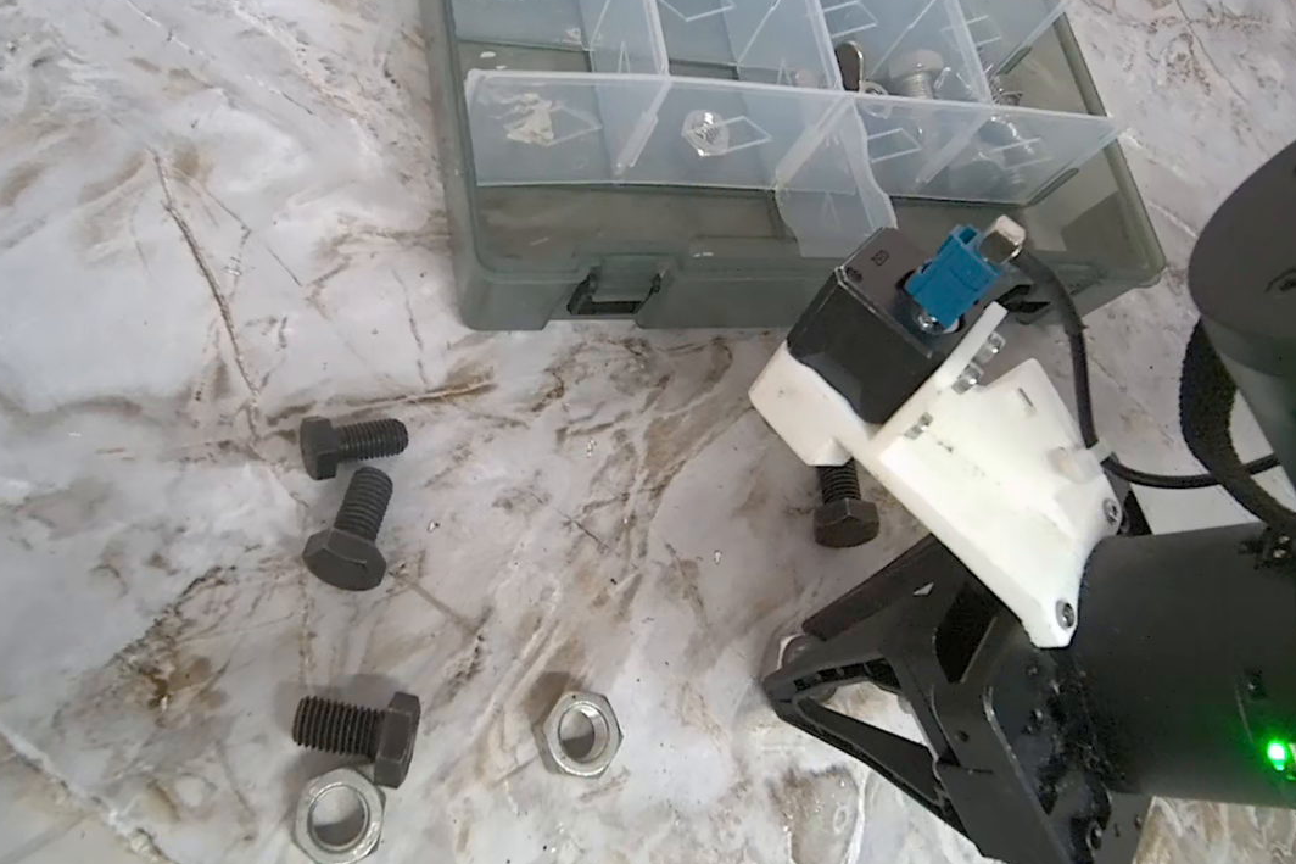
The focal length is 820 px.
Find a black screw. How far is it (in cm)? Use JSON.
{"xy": [340, 728], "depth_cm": 23.1}
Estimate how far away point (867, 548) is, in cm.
31.6
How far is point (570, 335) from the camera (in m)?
0.308
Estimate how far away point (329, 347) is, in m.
0.280
